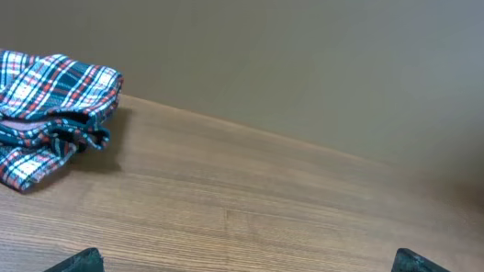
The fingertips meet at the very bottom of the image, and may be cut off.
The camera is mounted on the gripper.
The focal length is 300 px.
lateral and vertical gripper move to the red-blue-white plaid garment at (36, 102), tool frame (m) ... left by 0.265, down by 0.027
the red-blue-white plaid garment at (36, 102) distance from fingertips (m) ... 0.392
